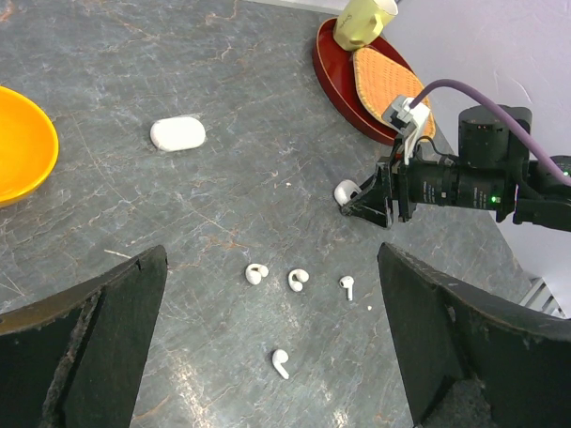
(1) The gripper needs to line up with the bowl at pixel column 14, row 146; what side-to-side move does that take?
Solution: My estimate is 23.2 centimeters left.
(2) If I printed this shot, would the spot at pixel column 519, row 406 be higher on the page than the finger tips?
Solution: No.
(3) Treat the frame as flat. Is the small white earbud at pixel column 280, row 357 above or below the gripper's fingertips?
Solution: The small white earbud at pixel column 280, row 357 appears below the gripper's fingertips in the frame.
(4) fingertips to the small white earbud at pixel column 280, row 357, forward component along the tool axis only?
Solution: 4.5 centimeters.
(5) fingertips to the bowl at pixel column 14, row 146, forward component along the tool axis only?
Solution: 16.7 centimeters forward.
